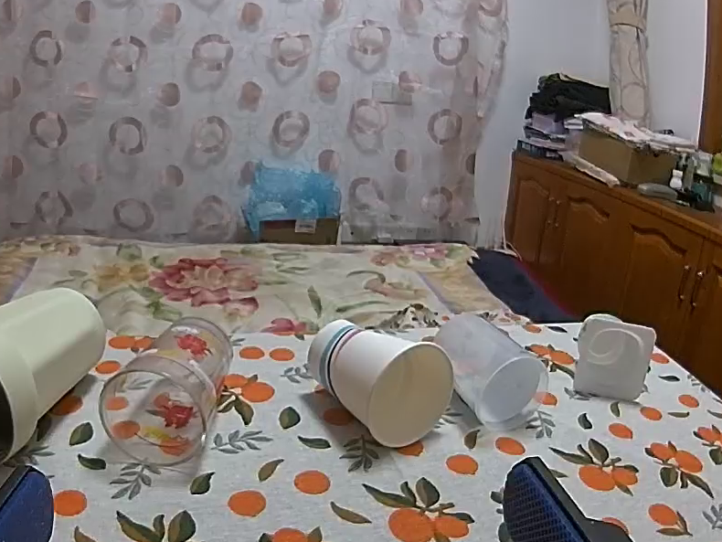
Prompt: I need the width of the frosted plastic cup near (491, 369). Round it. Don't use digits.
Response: Five centimetres

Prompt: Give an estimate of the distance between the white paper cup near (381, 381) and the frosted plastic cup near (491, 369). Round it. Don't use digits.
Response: Nine centimetres

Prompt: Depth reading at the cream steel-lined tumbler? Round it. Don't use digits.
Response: Twenty-eight centimetres

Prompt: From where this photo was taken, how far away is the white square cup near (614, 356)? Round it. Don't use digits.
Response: Thirty-nine centimetres

